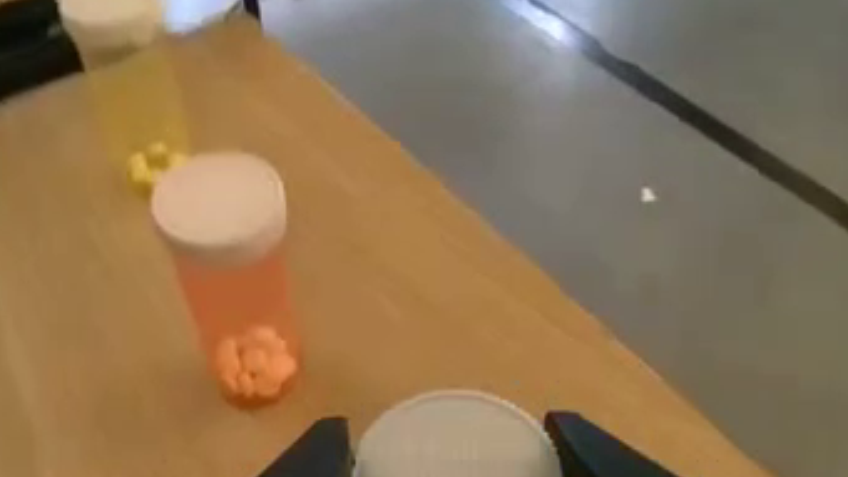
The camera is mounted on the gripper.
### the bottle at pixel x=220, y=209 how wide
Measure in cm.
2.2

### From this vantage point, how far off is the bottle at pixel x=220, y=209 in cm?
15.8

